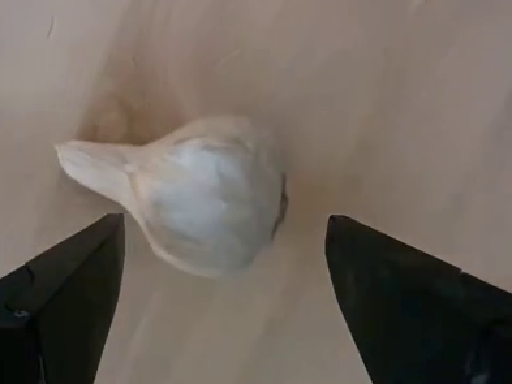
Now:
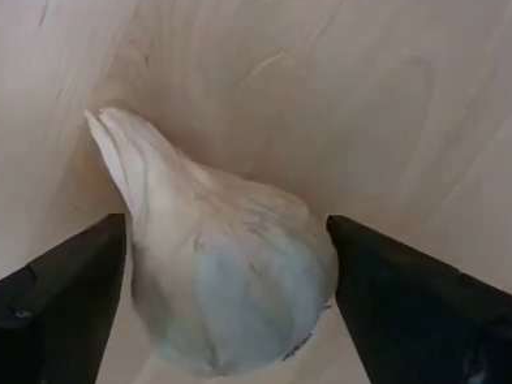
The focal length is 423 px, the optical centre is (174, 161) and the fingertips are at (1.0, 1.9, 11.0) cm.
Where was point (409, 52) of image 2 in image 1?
[334, 45]
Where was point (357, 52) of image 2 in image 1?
[295, 47]
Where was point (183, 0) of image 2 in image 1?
[159, 12]
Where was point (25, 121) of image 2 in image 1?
[37, 116]
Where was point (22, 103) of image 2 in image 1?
[35, 101]
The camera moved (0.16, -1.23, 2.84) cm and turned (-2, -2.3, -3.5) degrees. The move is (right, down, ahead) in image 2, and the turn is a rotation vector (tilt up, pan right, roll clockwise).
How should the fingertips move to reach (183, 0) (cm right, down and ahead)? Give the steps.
Same point in image 1: (159, 12)
Lens distortion: small
Without the rotation = (159, 12) rotated by (2, 2.3, 3.5) degrees = (186, -5)
Parallax in y = -5 - 0 = -5 px, too small to triangulate
Depth ≈ 10.6 cm
Right of the camera = (x - centre x) × depth / focal length = (183 - 174) × 10.6 / 423 = 0.2 cm
Down from the camera = (y - centre y) × depth / focal length = (0 - 161) × 10.6 / 423 = -4.0 cm
Offset = (right, down, depth) - fingertips = (0.2, -4.0, 10.6) - (1.0, 1.9, 11.0) = (-0.8, -5.9, -0.4) cm
Between the fingers? no
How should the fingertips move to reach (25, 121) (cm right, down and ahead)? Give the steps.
Same point in image 1: (37, 116)
Lens distortion: small
Without the rotation = (37, 116) rotated by (2, 2.3, 3.5) degrees = (58, 94)
Parallax in x = 58 - 25 = 33 px
Pixels from centre = 58 - 174 = -116 px
Depth = (focal length × move right - pixels from centre × move ahead) / parallax = (423 × 0.16 - (-116) × 2.84) / 33 = (67.68 - (-329.44)) / 33 = 397.12 / 33 = 12.0 cm
Right of the camera = (x - centre x) × depth / focal length = (25 - 174) × 12.0 / 423 = -4.2 cm
Down from the camera = (y - centre y) × depth / focal length = (121 - 161) × 12.0 / 423 = -1.1 cm
Offset = (right, down, depth) - fingertips = (-4.2, -1.1, 12.0) - (1.0, 1.9, 11.0) = (-5.2, -3.0, 1.0) cm
Between the fingers? no
